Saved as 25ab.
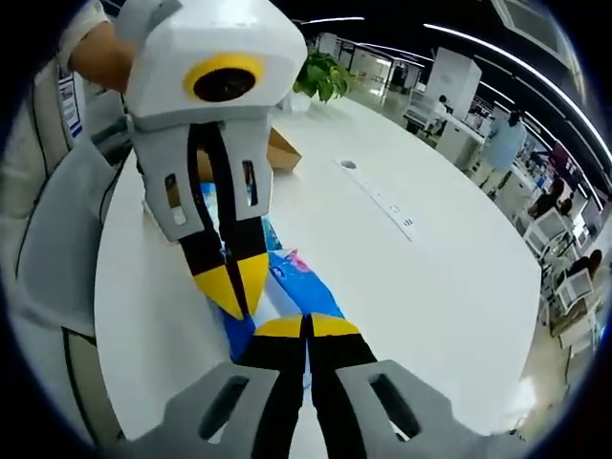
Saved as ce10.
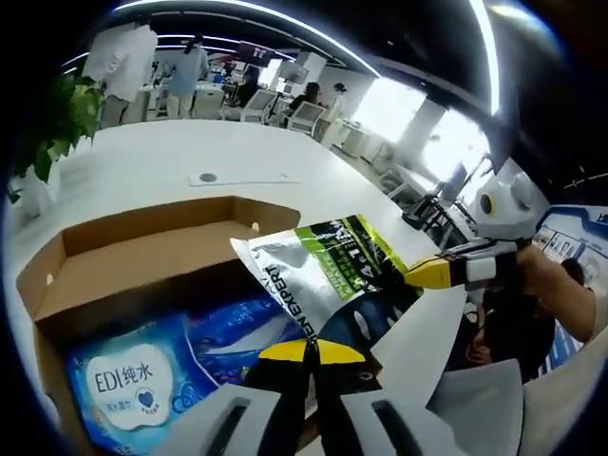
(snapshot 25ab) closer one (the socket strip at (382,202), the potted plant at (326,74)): socket strip
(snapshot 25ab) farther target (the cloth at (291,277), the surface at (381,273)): surface at (381,273)
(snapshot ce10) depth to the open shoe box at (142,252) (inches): 7
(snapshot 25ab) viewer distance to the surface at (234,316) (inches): 4
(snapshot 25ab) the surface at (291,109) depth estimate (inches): 29
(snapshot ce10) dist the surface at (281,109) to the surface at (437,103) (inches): 138
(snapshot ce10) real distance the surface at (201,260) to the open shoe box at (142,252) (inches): 4
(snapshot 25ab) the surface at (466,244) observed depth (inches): 14
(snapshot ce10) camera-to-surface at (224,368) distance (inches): 5
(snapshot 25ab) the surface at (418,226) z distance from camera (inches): 15
